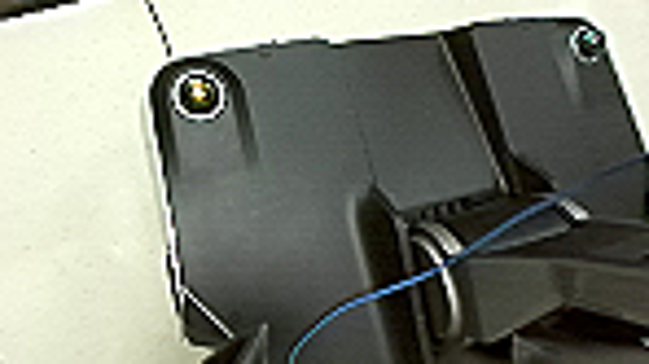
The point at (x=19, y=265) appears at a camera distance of 24.9 in.
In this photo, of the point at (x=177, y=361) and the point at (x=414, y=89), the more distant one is the point at (x=177, y=361).
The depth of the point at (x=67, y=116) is 26.1 in.
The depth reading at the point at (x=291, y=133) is 17.4 in.
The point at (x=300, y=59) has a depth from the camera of 18.3 in.
